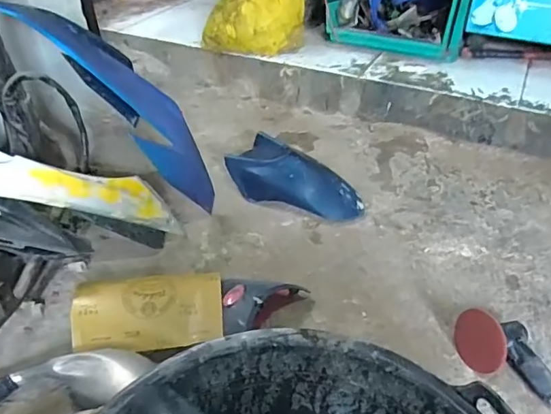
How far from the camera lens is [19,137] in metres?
0.927

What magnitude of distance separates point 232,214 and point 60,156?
13.83 inches

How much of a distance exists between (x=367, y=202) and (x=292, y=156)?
193 millimetres

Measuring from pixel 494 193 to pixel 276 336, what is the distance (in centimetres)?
75.8

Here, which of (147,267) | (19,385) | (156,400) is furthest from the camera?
(147,267)

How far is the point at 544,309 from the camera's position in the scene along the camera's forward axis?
863 mm

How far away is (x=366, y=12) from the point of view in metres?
1.452

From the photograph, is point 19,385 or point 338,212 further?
point 338,212

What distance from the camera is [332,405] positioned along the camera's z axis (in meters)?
0.594

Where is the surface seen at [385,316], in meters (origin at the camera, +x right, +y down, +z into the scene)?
(0.187, 0.187, 0.862)

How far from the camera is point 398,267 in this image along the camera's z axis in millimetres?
958

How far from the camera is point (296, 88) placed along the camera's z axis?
142.8 centimetres

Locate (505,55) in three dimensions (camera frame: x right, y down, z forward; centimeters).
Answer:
(63.8, -42.0, 141.7)

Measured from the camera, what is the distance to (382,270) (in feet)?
3.128

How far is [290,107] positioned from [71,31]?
2.181 ft

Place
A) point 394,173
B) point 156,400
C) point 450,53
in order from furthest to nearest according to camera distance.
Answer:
point 450,53 → point 394,173 → point 156,400

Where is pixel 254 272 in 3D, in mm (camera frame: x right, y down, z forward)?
(-38, 122, 950)

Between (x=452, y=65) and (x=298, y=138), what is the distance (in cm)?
46.3

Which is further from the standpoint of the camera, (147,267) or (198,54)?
(198,54)

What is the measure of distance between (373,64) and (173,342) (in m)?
0.961

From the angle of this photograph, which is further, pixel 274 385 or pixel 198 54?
pixel 198 54

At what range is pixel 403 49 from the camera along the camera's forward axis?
142.6cm

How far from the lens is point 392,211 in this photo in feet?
3.573
